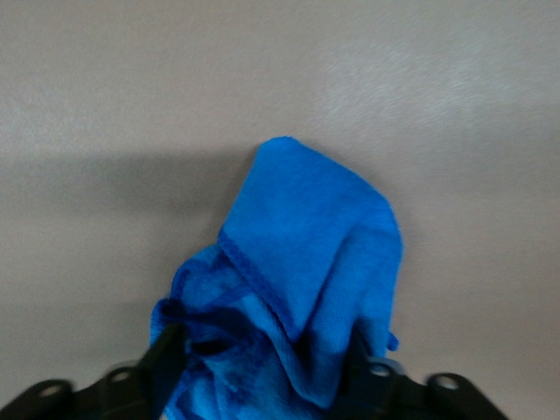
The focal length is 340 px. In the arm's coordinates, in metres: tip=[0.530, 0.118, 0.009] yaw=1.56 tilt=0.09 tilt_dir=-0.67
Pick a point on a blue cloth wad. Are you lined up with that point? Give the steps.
Blue cloth wad: pixel (300, 267)
Where the gripper would land: (259, 334)
Offset right in the image ≈ 0.019 m
Offset up in the image ≈ 0.047 m
Image right, in the arm's axes = (cos(yaw), sin(yaw)) = (cos(1.56), sin(1.56)) = (0.011, 1.000)
Image up, in the arm's axes = (-sin(yaw), cos(yaw)) = (-1.000, 0.011)
Move = offset right × image right + offset up × image up = 0.019 × (0.011, 1.000) + 0.047 × (-1.000, 0.011) = (-0.047, 0.020) m
Goal = tip + move = (0.530, 0.118) + (-0.047, 0.020) = (0.483, 0.138) m
Distance to move = √((-0.047)² + 0.020²) = 0.051 m
Lined up (within 0.02 m)? 0.051 ≥ 0.02, so no
